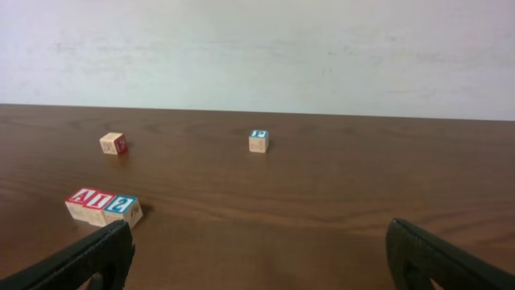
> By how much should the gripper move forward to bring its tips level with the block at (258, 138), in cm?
Around 34.9 cm.
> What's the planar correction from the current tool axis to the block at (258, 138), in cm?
Right 0.4 cm / down 11.0 cm.
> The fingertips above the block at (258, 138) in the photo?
No.
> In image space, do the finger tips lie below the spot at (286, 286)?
No.
